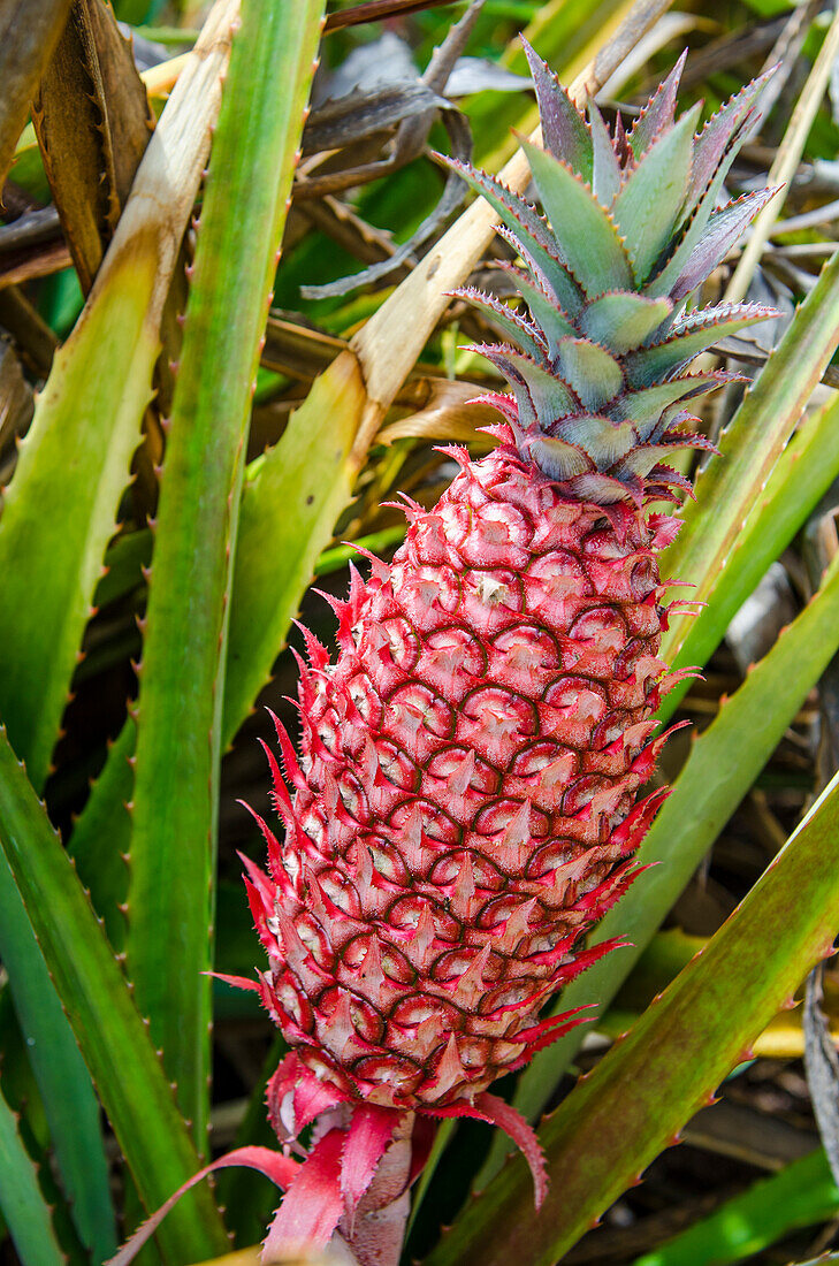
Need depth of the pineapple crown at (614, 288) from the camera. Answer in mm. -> 287 millimeters.
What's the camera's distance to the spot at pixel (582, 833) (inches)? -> 11.2 inches.
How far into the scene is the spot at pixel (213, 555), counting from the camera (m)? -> 0.347 meters.
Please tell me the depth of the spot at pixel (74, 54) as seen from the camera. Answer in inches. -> 13.7 inches.
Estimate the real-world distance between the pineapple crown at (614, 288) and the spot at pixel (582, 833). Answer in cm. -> 13.4 centimeters.
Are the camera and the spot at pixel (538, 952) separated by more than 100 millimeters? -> Yes.
